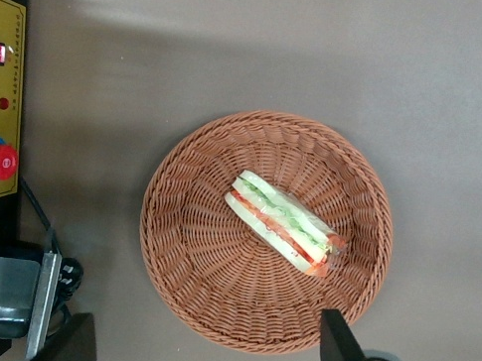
In reality, the sandwich at (x=284, y=222) is 0.053 meters wide.
The camera sees the basket at (x=194, y=238) at a depth of 0.492 meters.
Judging by eye, the sandwich at (x=284, y=222) is 0.393 meters from the camera.
